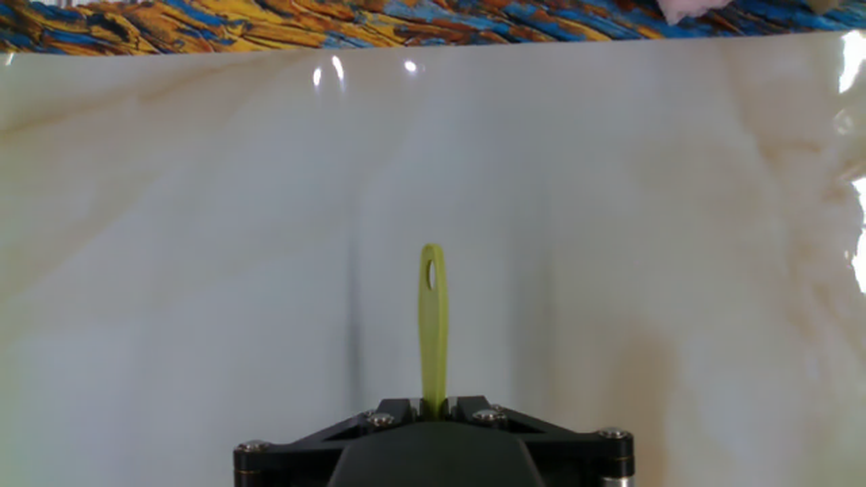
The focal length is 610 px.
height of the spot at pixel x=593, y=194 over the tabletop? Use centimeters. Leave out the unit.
0.0
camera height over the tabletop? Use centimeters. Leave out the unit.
32.0
